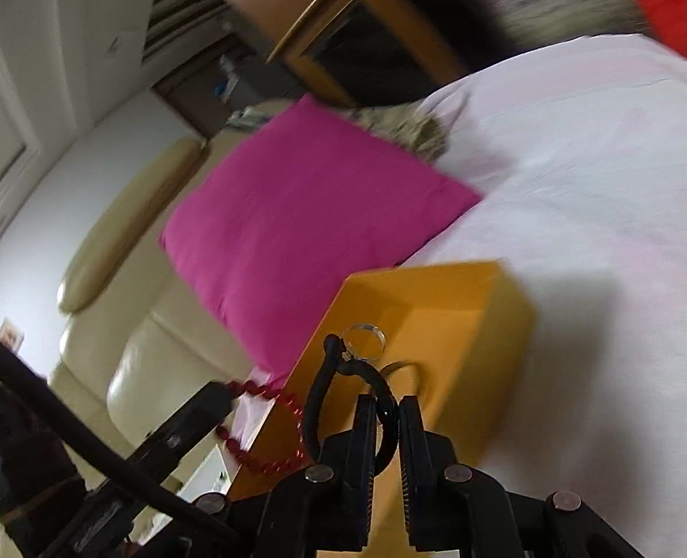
> Does the camera see the white bedsheet at column 635, row 195 from a shorter distance than the spot at pixel column 599, row 327? Yes or no?
No
> How far off is the spot at pixel column 497, row 65 from whoever took this picture?
52.3 cm
> The spot at pixel column 165, row 270 — depth?
66.4 cm
